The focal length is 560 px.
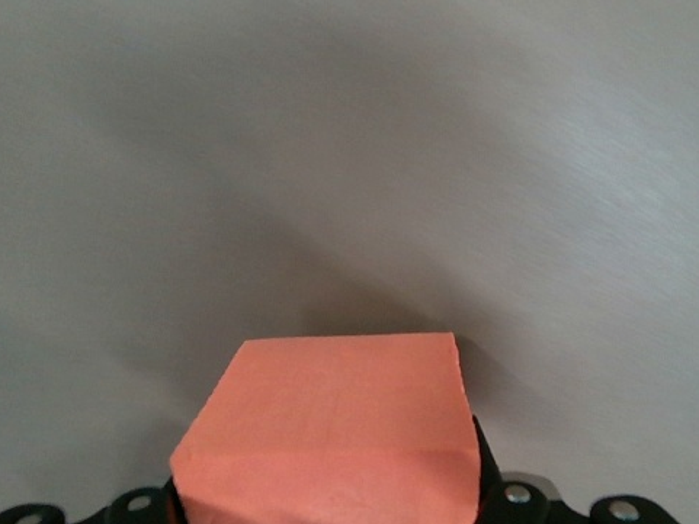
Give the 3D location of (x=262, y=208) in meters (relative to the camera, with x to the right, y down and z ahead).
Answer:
(-0.026, -0.016, 0.170)

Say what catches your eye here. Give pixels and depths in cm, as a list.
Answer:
- orange block (337,436): 11.7 cm

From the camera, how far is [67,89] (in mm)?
170

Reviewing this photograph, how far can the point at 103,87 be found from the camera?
16.8 cm

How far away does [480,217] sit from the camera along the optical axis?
16.0cm

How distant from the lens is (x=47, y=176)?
0.585ft

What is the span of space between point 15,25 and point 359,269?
0.124m

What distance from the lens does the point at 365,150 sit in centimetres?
16.0

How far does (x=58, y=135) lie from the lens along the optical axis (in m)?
0.174

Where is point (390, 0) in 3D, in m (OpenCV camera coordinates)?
(0.011, -0.071, 0.148)

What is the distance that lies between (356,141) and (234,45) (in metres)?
0.044

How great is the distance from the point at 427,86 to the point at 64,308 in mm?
136

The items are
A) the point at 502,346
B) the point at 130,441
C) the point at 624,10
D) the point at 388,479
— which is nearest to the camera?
the point at 388,479

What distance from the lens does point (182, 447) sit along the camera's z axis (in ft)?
0.393

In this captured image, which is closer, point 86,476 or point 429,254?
point 429,254

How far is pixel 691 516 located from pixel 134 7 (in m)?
0.229

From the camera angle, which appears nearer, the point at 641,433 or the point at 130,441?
the point at 641,433

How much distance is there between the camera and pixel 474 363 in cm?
17.2
